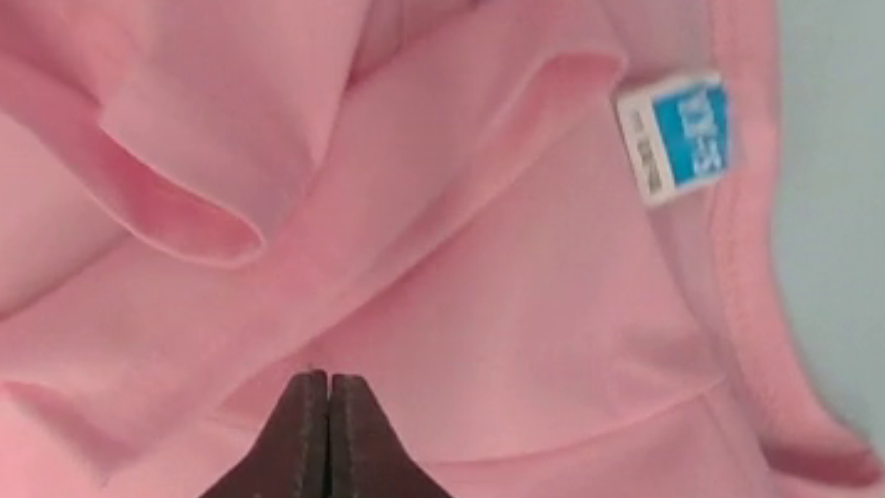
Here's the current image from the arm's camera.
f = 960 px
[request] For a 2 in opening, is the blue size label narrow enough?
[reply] Yes
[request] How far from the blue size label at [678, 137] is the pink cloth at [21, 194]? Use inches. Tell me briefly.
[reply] Roughly 6.1 in in a straight line.
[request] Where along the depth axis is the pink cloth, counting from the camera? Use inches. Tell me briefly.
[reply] Estimated at 9.2 in.
